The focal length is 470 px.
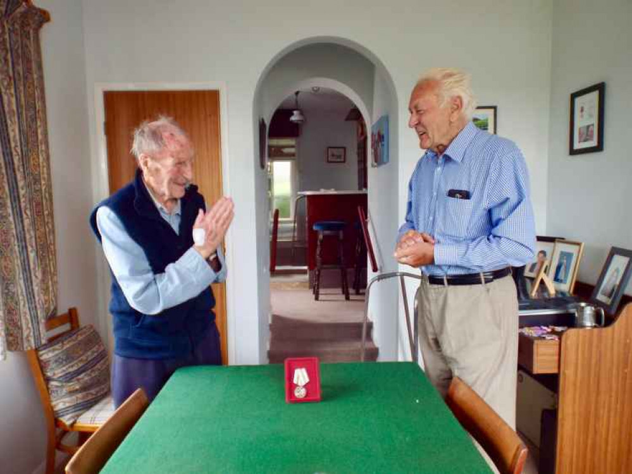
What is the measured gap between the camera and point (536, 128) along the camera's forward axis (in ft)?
9.61

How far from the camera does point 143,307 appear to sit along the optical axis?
1.41m

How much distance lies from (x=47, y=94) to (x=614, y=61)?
2.84 meters

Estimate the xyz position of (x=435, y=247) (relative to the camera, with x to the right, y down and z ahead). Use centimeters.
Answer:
(40, 3, 157)

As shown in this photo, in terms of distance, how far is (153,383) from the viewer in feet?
5.10

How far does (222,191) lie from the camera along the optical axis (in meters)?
3.02

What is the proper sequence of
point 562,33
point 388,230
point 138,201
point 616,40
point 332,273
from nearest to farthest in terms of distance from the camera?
1. point 138,201
2. point 616,40
3. point 562,33
4. point 388,230
5. point 332,273

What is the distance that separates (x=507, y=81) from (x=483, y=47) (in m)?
0.25

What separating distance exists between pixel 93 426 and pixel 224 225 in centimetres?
130

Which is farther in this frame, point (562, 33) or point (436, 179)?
point (562, 33)

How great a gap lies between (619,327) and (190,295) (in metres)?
1.71

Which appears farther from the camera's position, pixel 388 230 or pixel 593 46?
pixel 388 230

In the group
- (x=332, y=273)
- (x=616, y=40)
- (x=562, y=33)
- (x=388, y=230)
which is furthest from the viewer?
(x=332, y=273)

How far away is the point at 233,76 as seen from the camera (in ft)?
9.61

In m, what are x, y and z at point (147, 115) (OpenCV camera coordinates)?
(-1.06, -0.76, 2.97)

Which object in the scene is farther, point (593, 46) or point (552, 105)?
point (552, 105)

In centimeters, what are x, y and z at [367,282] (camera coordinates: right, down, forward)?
(57, 50, 524)

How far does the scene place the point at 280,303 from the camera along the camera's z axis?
5340 mm

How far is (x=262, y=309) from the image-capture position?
3381mm

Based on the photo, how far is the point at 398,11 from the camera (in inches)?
113

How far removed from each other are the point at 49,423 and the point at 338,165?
27.4 ft

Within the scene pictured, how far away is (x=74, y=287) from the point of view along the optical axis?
271 cm

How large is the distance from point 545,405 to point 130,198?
7.75ft
